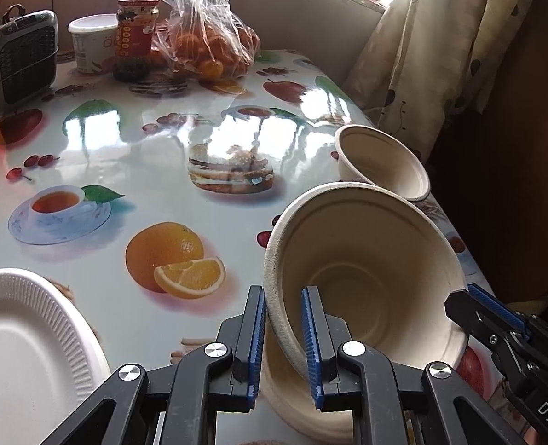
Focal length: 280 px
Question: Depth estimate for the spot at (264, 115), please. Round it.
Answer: 39 cm

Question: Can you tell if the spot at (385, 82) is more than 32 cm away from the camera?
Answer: yes

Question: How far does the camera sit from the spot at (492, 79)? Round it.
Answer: 67 cm

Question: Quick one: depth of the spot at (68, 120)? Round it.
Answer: 27 cm

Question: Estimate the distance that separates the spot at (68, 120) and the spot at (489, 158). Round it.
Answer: 112 cm

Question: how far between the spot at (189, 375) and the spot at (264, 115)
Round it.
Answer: 37 cm

